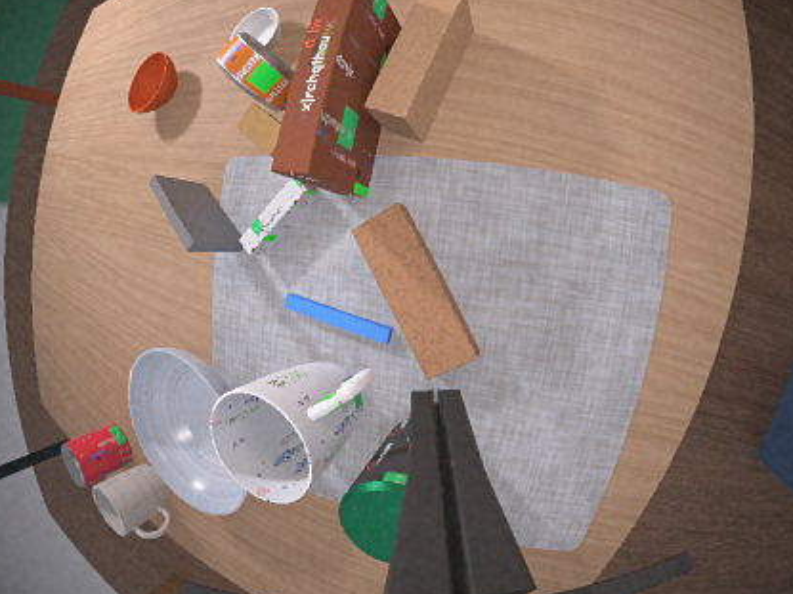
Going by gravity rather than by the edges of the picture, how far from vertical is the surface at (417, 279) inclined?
90°
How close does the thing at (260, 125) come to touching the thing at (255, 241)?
4.5 centimetres
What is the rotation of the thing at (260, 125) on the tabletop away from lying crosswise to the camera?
40°
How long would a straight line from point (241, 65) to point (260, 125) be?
8.1 centimetres
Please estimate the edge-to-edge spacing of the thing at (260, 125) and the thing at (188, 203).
7.1 centimetres
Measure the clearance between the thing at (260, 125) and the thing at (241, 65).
1.0 centimetres
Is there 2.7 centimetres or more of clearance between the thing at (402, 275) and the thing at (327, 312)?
nope
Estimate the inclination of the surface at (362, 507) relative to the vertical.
90°
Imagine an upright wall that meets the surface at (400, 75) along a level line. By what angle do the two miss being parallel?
90°
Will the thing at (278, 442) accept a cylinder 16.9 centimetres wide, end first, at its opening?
nope
